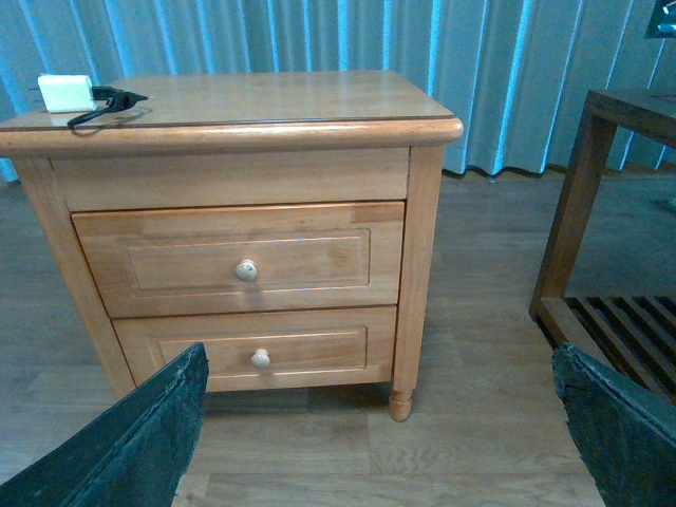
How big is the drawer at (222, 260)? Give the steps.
True span ≈ 36.9 cm
Opposite edges: (89, 265), (401, 254)
Span in the image = √((401 - 89)² + (265 - 254)²) = 312 px
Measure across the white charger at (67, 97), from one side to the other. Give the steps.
True span ≈ 3.6 cm
Opposite edges: (67, 75), (67, 111)
Span in the image = 111 - 75 = 36 px
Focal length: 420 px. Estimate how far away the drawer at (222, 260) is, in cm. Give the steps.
Distance = focal length · true span / span in the image = 420 · 36.9 / 312 = 49.7 cm
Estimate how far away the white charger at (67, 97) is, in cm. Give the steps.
Distance = focal length · true span / span in the image = 420 · 3.6 / 36 = 42.0 cm
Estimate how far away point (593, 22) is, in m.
1.458
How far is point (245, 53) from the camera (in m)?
1.376
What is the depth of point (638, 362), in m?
0.742
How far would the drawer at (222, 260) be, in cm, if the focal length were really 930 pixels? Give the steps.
Distance = focal length · true span / span in the image = 930 · 36.9 / 312 = 110.0 cm
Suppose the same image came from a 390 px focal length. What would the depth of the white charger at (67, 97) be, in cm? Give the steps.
Distance = focal length · true span / span in the image = 390 · 3.6 / 36 = 39.0 cm
